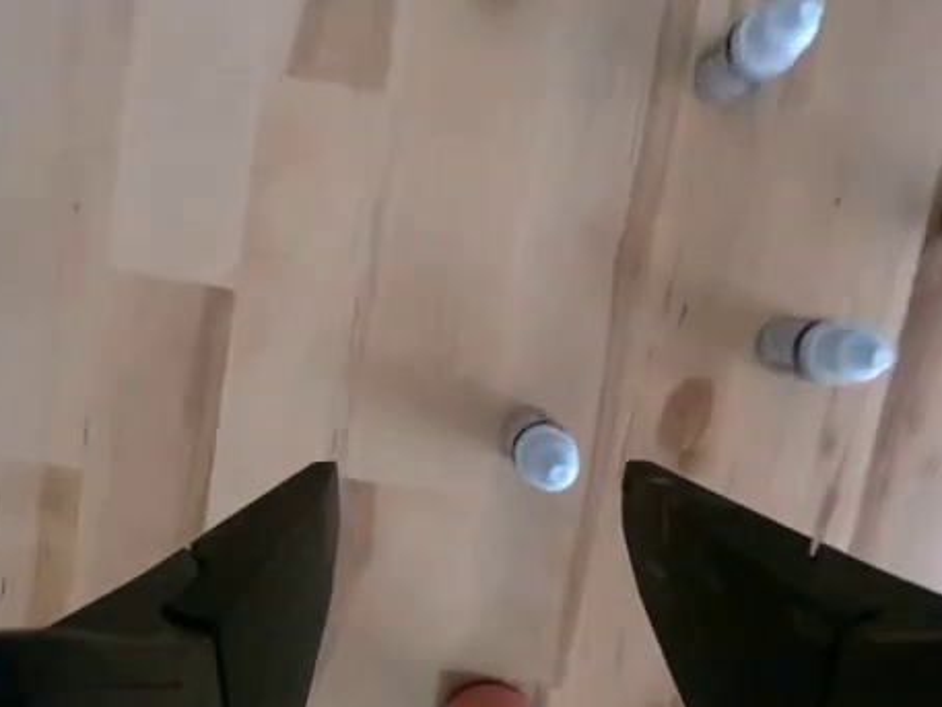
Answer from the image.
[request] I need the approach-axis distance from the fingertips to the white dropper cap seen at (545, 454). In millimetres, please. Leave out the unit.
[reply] 72
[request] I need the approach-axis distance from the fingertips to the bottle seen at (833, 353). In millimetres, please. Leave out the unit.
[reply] 80
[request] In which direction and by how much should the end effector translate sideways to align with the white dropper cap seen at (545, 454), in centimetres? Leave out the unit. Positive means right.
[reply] +2.3
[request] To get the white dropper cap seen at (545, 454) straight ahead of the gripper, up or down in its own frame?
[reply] down
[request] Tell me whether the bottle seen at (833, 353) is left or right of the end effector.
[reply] right
